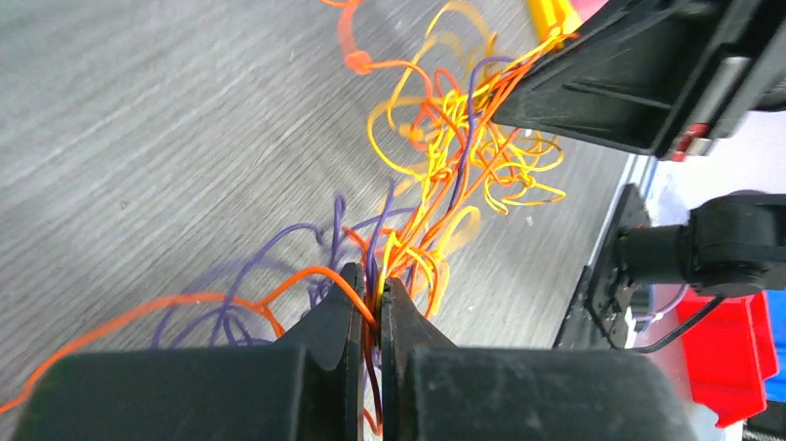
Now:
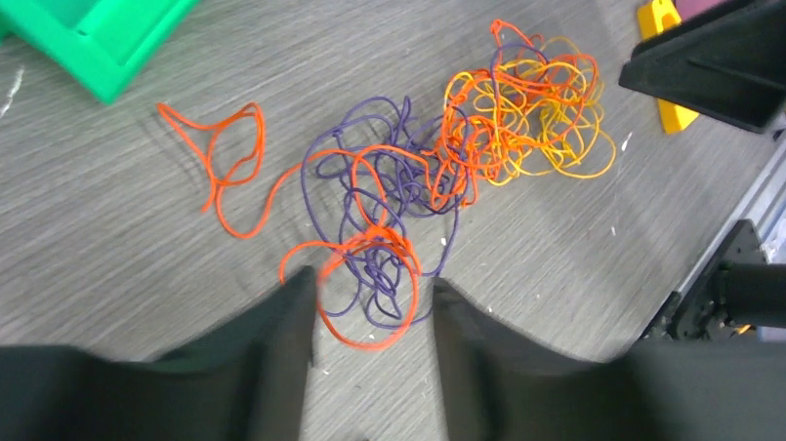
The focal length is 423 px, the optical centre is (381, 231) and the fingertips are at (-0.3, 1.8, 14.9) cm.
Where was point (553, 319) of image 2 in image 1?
[487, 327]
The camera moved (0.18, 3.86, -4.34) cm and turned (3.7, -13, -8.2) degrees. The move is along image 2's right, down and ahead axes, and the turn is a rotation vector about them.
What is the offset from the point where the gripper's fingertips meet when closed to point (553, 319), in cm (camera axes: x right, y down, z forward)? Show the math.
In image 1: (487, 327)
Lens distortion: small
With the camera's turn undone = (487, 327) rotated by (-3.7, 13, 8.2) degrees = (581, 389)
Disparity in y = 389 - 319 = 70 px
Pixels from centre = 389 - 231 = 158 px
Depth = (focal length × move down - pixels from centre × move ahead) / disparity = (423 × 3.86 - 158 × (-4.34)) / 70 = (1632.78 - (-685.72)) / 70 = 2318.5 / 70 = 33.1 cm
Right of the camera = (x - centre x) × depth / focal length = (553 - 381) × 33.1 / 423 = 13.5 cm
Down from the camera = (y - centre y) × depth / focal length = (319 - 231) × 33.1 / 423 = 6.9 cm
Offset = (right, down, depth) - fingertips = (13.5, 6.9, 33.1) - (-0.3, 1.8, 14.9) = (13.8, 5.1, 18.2) cm
Would closing now pinch that exact spot? no
